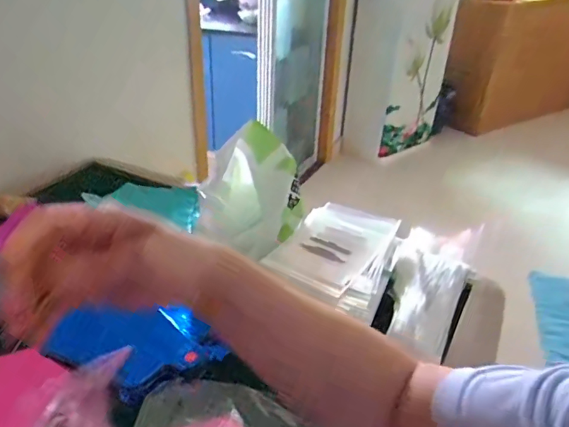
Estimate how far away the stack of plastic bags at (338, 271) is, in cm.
73.2
